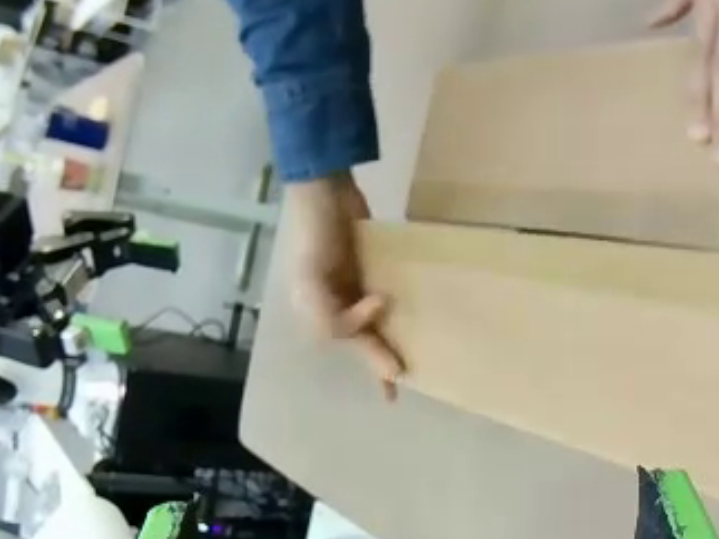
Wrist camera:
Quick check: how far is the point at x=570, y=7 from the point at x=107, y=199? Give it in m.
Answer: 1.40
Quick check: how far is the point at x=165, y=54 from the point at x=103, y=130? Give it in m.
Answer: 2.74
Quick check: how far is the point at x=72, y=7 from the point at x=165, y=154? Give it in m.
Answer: 1.44
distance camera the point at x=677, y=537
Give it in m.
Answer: 0.11
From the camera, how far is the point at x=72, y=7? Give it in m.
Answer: 4.62
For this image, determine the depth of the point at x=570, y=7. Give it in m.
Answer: 0.67
